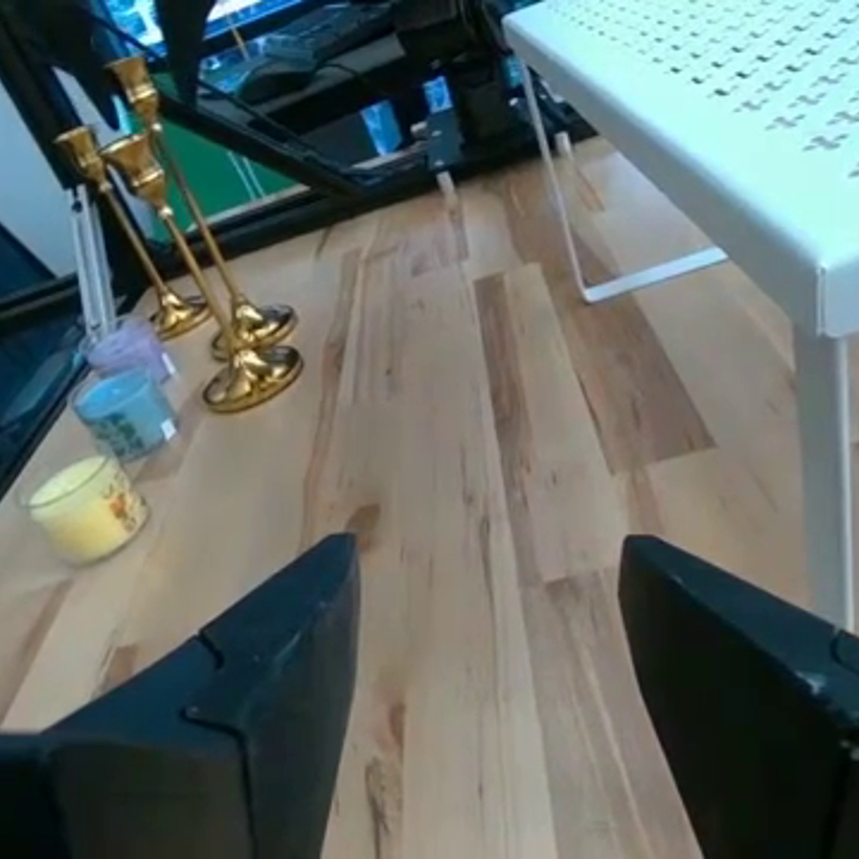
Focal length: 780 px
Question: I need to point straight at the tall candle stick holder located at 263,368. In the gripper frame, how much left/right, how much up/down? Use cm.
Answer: Left 11.6 cm; down 7.9 cm

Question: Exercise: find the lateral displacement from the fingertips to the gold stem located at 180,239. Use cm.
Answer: Left 15.7 cm

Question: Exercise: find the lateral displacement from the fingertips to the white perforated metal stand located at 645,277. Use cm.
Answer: Right 11.1 cm

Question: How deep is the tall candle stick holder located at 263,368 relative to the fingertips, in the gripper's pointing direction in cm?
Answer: 37.2 cm

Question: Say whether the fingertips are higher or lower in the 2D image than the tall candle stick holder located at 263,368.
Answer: Lower

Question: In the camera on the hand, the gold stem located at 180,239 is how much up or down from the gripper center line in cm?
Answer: Up 0.2 cm

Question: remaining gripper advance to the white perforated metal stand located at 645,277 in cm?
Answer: 34.8 cm

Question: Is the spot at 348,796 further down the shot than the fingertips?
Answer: Yes

